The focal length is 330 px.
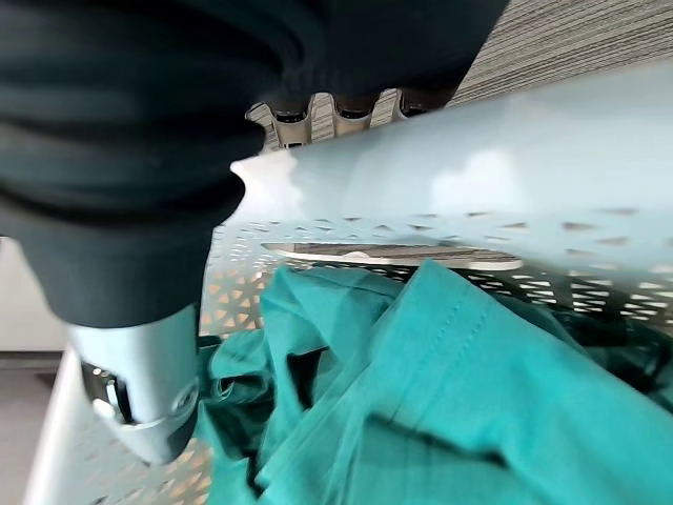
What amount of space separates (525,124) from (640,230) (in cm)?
3.5

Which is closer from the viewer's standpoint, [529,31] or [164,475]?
[164,475]

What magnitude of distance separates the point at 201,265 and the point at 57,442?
13.3 cm

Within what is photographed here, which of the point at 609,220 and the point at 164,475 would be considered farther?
the point at 164,475

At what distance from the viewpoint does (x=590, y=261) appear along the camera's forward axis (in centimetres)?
9.2

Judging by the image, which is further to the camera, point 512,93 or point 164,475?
point 164,475

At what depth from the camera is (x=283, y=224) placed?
0.12 m

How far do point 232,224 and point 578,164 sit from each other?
0.11 m

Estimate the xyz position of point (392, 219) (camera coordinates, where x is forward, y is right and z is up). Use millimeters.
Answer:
(100, 22, 15)

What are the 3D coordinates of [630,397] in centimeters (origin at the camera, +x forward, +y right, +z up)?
(7.1, 6.6, -2.7)

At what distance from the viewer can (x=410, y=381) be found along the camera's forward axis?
0.287 feet

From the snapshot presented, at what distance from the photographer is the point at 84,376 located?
2.63 inches

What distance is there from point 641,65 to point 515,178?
1.10 inches

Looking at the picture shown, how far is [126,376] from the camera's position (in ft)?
0.20

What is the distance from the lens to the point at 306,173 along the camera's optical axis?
109 millimetres

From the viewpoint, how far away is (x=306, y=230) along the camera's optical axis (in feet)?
0.39

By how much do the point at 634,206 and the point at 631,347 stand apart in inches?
2.78

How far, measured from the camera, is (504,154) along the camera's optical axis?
0.08 meters

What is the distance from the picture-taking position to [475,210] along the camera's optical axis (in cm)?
8.5

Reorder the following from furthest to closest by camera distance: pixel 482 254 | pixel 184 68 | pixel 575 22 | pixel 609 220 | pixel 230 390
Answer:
1. pixel 575 22
2. pixel 230 390
3. pixel 482 254
4. pixel 609 220
5. pixel 184 68

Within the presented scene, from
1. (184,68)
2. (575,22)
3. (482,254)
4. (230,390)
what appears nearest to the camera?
(184,68)

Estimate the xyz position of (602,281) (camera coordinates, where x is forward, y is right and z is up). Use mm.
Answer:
(99, 84, -4)
